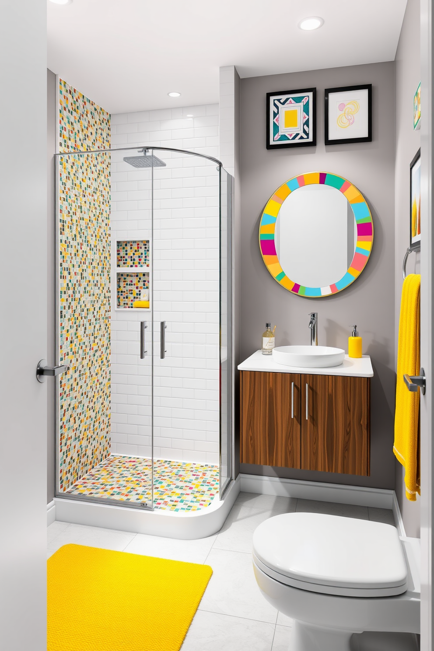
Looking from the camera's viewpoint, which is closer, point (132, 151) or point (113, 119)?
point (132, 151)

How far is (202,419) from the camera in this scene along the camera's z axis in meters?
3.08

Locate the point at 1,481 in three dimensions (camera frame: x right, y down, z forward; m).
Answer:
(-0.48, 0.35, 1.01)

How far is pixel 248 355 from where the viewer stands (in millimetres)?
3053

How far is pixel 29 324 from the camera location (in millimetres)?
1121

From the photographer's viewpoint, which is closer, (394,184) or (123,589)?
(123,589)

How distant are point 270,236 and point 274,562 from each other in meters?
2.01

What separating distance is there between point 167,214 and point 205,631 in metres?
2.08

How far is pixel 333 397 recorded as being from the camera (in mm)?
2416

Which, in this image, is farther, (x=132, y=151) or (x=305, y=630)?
(x=132, y=151)

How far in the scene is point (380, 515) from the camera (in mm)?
2680

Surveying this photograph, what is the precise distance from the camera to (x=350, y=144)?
9.17ft

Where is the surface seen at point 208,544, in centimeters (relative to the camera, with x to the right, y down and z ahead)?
(-5, 116, 239)

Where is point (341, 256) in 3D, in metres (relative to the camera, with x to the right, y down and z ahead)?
(0.78, -0.43, 2.82)

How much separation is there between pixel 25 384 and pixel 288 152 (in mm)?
2378

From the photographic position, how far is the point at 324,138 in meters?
2.82

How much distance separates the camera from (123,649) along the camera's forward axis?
1.65 m

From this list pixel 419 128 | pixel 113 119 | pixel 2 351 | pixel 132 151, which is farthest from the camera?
pixel 113 119

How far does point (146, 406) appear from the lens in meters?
2.58

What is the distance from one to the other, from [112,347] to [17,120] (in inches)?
65.3

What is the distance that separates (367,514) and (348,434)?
641 millimetres

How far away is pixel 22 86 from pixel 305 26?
1877mm

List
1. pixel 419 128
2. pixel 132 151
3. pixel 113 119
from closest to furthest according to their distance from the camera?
pixel 419 128
pixel 132 151
pixel 113 119
